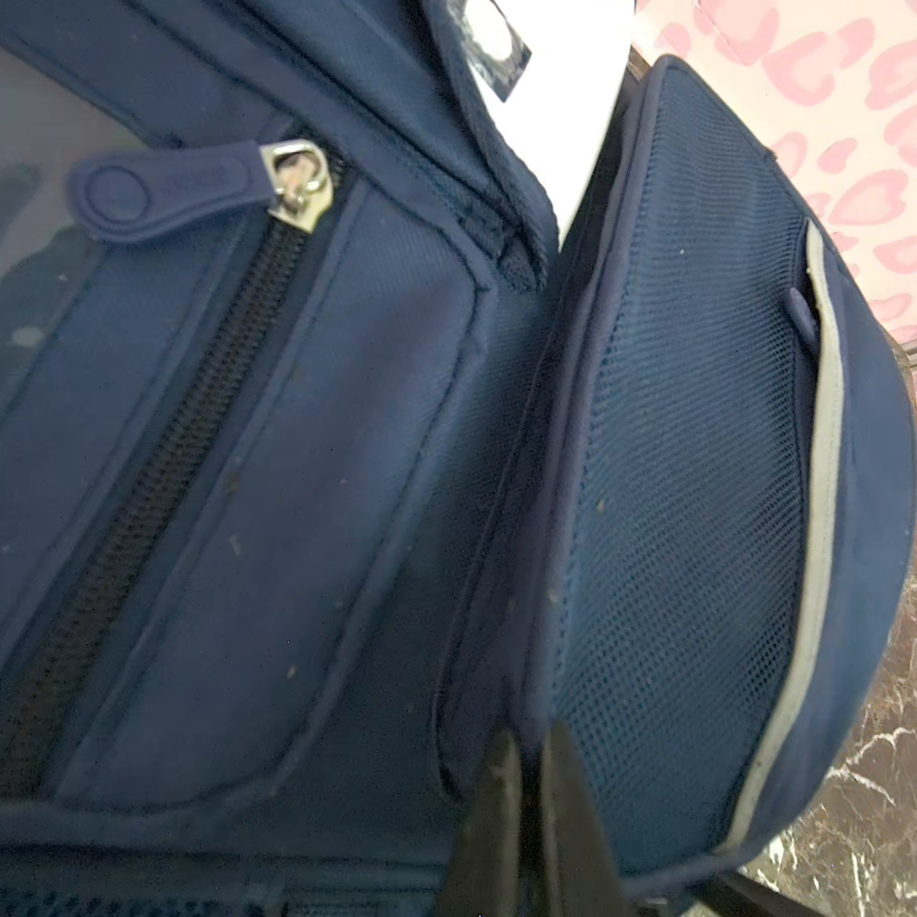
the bag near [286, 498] offset from fingertips along pointing direction	2.2 cm
the bag sideways distance from gripper	Left 4.4 cm
